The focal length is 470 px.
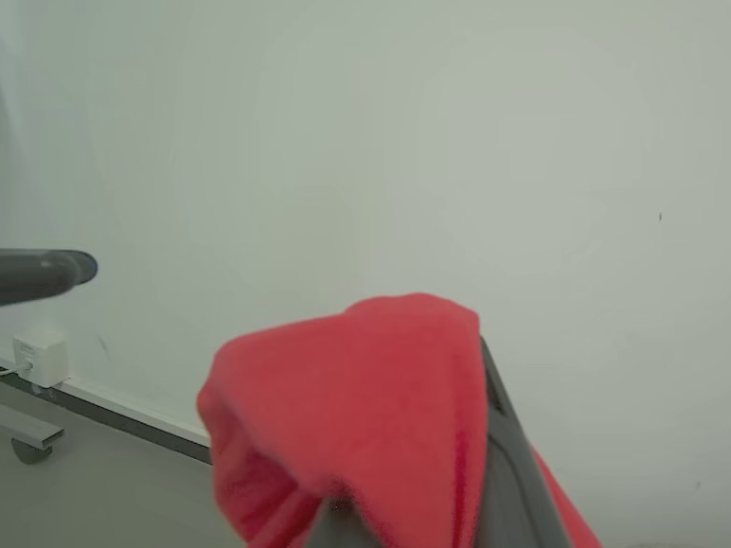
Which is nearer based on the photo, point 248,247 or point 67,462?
point 248,247

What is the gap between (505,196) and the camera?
57.2cm

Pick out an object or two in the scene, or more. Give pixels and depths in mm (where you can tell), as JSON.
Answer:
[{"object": "cloth", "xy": [356, 392]}, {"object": "wall socket", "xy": [37, 357], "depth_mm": 973}]

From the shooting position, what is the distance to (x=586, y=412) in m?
0.577

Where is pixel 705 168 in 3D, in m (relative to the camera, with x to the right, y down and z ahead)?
(0.376, -0.121, 0.465)

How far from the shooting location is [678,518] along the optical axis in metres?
0.548

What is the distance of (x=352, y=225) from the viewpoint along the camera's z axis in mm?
674

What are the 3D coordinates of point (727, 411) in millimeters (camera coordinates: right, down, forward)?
(452, 171, 495)

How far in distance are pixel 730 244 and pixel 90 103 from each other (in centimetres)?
95.3

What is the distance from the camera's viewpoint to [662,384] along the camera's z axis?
526 mm

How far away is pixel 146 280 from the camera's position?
0.868 m

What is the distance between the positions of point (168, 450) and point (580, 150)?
91.1 cm

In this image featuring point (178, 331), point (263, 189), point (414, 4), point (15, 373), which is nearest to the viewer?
point (414, 4)

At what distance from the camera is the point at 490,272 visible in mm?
599

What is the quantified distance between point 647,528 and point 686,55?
61.7 centimetres

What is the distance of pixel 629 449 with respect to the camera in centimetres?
56.0

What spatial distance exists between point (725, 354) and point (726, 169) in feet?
0.723

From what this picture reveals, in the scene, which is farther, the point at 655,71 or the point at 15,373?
the point at 15,373
